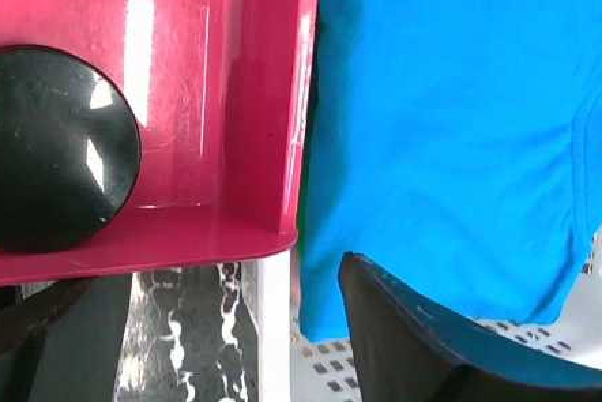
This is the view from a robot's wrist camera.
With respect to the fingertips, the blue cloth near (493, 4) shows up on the right side of the frame.
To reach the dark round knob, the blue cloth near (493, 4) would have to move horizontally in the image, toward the left.
